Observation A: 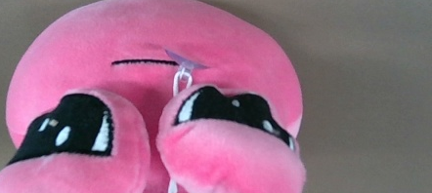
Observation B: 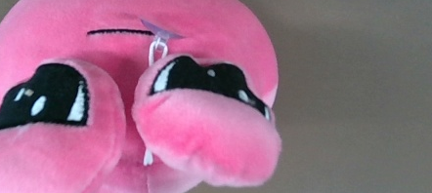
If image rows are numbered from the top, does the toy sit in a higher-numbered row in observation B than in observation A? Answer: no
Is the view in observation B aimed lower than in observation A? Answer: yes
